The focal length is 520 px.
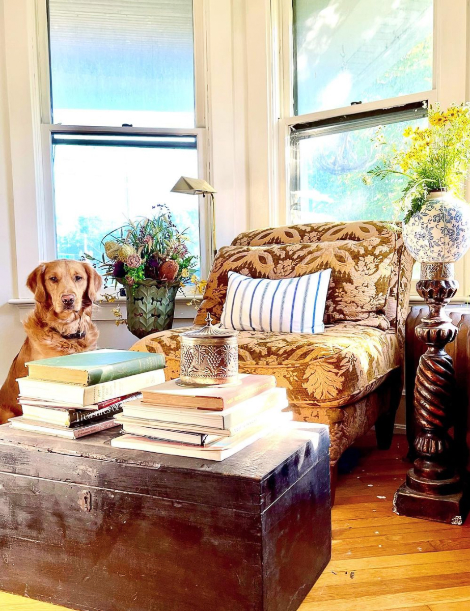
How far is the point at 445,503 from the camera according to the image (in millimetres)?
1642

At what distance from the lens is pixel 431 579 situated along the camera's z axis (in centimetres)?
133

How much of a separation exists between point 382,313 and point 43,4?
9.17ft

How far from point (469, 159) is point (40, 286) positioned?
1803 millimetres

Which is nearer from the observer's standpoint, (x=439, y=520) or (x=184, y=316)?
(x=439, y=520)

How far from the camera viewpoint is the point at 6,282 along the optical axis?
10.3 feet

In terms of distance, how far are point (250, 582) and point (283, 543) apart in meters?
0.11

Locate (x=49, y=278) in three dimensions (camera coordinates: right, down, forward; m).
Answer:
(-0.84, -0.12, 2.35)

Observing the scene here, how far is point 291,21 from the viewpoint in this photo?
3.16m

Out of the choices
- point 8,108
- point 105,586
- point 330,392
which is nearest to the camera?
point 105,586

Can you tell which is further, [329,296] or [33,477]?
[329,296]

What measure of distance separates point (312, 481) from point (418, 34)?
2520 millimetres

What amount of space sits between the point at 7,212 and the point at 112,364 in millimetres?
2367

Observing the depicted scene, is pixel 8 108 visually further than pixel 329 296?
Yes

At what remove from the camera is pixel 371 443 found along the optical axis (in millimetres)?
2477

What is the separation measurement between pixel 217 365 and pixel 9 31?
2.97 metres

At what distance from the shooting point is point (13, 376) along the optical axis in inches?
90.2

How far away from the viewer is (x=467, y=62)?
8.31 ft

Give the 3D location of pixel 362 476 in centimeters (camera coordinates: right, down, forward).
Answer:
(51, 68, 205)

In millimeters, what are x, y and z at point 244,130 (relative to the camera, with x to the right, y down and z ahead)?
(61, -1111, 3283)

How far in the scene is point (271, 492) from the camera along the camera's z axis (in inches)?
37.9

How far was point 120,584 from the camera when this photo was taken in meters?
1.08

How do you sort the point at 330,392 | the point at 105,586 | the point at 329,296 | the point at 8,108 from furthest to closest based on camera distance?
the point at 8,108 > the point at 329,296 > the point at 330,392 > the point at 105,586
